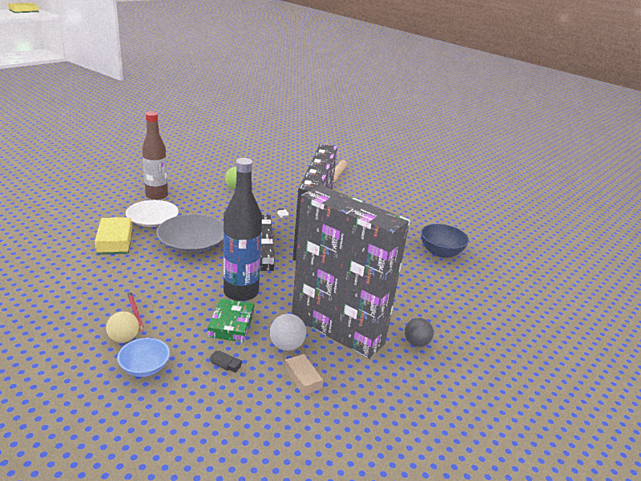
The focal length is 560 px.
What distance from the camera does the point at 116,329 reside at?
1.00m

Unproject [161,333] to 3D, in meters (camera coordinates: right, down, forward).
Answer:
(-0.303, 0.178, 1.068)

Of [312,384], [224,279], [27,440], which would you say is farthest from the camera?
[224,279]

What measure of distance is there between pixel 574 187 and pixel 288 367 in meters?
1.31

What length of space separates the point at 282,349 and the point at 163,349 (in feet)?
0.70

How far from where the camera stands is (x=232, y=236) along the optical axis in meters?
1.10

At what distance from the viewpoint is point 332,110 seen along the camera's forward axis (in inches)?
91.54

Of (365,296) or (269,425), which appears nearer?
(269,425)

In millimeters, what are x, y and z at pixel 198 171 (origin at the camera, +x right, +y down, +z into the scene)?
(-370, -207, 1697)

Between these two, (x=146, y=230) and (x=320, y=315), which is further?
(x=146, y=230)

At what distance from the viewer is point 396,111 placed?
2395 millimetres

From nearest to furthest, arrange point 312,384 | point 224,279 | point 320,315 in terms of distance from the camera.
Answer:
1. point 312,384
2. point 320,315
3. point 224,279

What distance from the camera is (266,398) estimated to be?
0.95m

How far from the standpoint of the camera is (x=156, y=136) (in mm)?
1449

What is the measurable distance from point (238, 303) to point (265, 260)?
16.4cm

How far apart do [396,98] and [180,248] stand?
1.60 meters

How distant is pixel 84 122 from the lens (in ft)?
6.42

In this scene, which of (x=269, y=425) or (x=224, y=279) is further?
(x=224, y=279)

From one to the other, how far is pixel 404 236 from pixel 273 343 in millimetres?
316

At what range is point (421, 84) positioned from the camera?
9.204ft

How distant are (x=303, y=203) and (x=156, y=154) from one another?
619 mm

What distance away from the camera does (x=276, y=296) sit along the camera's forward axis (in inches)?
47.36

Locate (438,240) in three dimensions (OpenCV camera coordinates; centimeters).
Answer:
(30.6, 0.1, 145.1)
